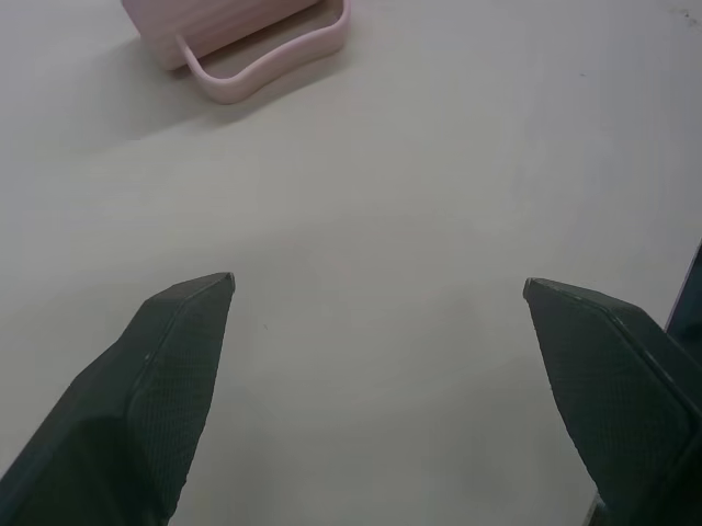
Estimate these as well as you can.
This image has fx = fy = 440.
If I'm looking through this camera, how far away is the spot at pixel (606, 418) (metres)? No need to be exact. Format: JSON

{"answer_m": 0.07}

is the spot at pixel (172, 341) closer than 0.1 m to the camera
Format: JSON

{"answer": true}

Under 0.07 m from the camera, the spot at pixel (668, 292)? Format: JSON

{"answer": false}

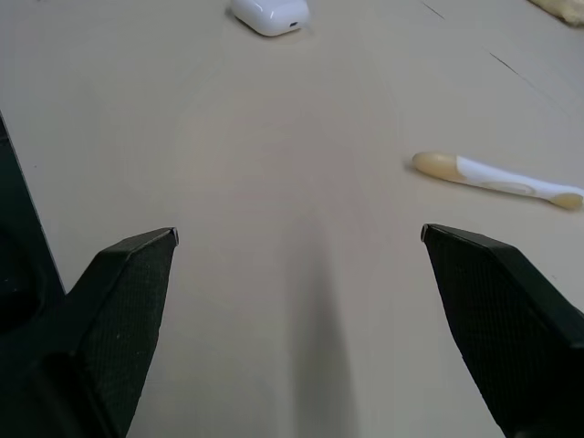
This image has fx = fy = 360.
If I'm looking through this camera, how far away is the spot at pixel (335, 359) (metres)? No need to be exact. Format: JSON

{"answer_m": 0.14}

is the spot at pixel (333, 255) closer than 0.079 m to the camera
Format: JSON

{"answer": false}

Under 0.072 m from the camera, the spot at pixel (299, 319)? Format: JSON

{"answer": false}

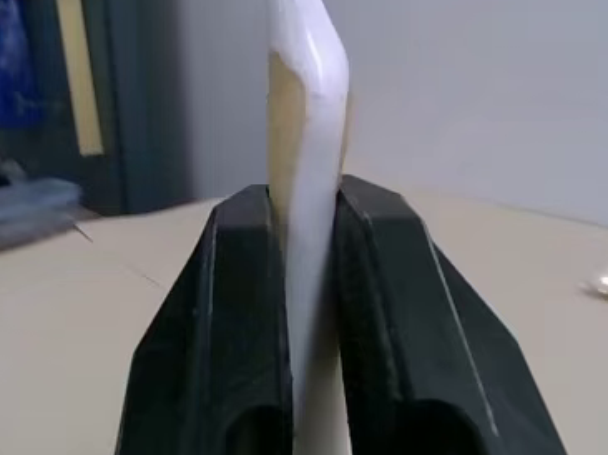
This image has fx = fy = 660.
If I'm looking through this camera, how far away is the spot at pixel (273, 291) (metres)? No need to be exact. Format: JSON

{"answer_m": 0.06}

is the spot at pixel (313, 364) closer than 0.2 m to the camera
Format: JSON

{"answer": true}

Under 0.039 m from the camera, the spot at pixel (318, 45)? Format: JSON

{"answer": false}

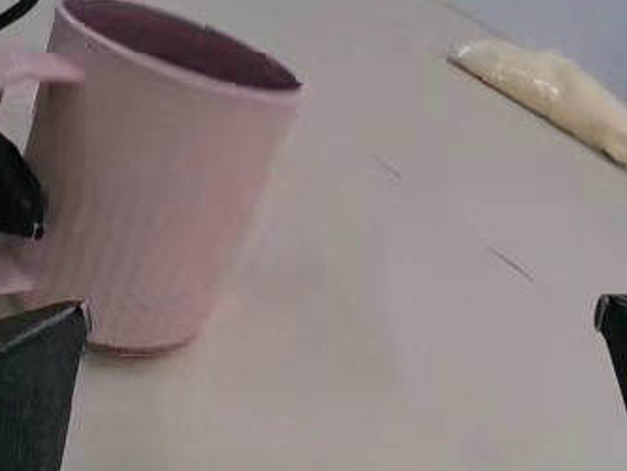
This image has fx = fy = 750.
If I'm looking through this camera, how far away is the spot at pixel (253, 178) (metres)? No need to be exact. Format: JSON

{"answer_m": 0.23}

is the spot at pixel (595, 161) closer than 1.4 m to the camera
Format: JSON

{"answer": true}

Under 0.41 m from the camera, the spot at pixel (125, 17)? Format: JSON

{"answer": true}

